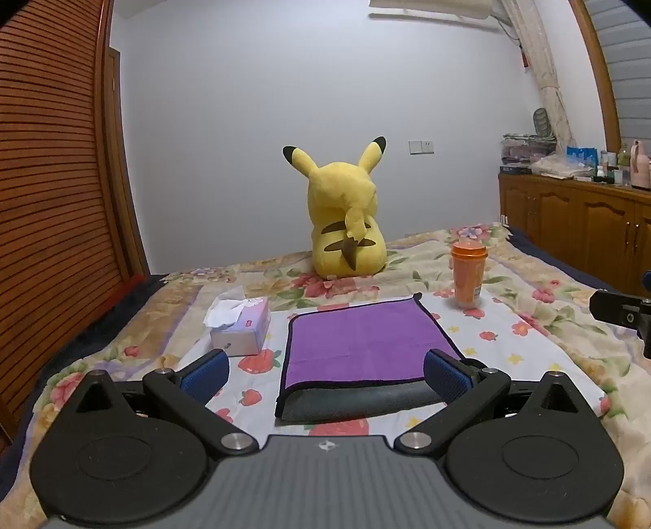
Any idea how far the floral bedspread at (529,326) is from the purple towel at (362,342) (centimeters)? Answer in a sentence.

The distance is about 34.4 centimeters.

distance from the surface at (417,170) to the yellow Pikachu plush at (346,220) (centimeters)? Tell me briefly.

Around 124.4 centimeters.

what is the distance from camera to the yellow Pikachu plush at (346,220) minus the distance to the orange cup at (468,273)
(Unit: centimeters) Answer in a sentence.

My estimate is 28.2 centimeters.

For this image, determine the depth of the surface at (548,234). (Unit: centimeters) Answer in a sentence.

The camera is 146.8 centimeters from the surface at (548,234).

Depth reading at the tissue box at (240,328) (centimeters)? Tell me briefly.

Close to 54.7 centimeters.

